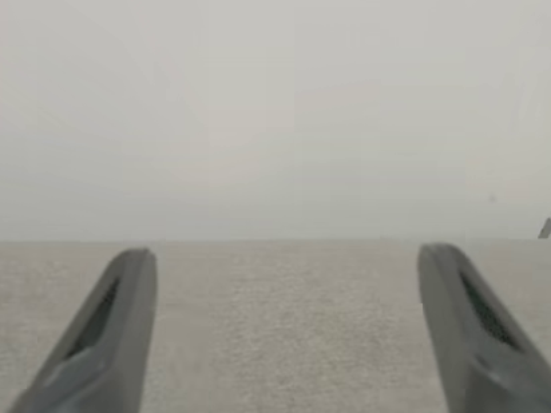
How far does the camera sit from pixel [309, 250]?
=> 15.8 inches
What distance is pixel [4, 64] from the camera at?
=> 17.4 inches
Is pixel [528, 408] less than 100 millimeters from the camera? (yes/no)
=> yes
